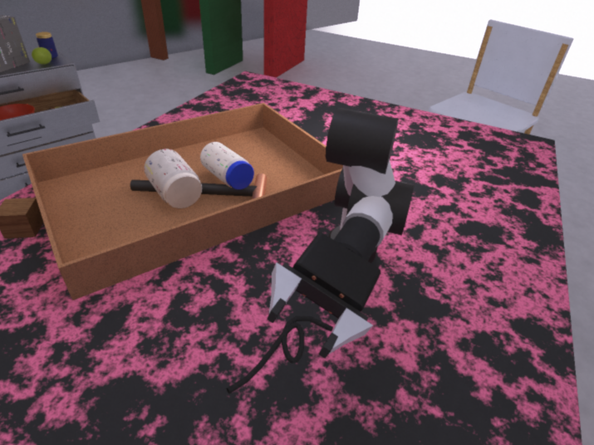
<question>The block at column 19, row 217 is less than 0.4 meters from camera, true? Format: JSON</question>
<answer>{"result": false}</answer>
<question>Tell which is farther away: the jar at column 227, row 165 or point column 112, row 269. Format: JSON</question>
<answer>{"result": "jar at column 227, row 165"}</answer>
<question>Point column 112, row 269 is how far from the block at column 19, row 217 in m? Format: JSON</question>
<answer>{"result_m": 0.231}</answer>
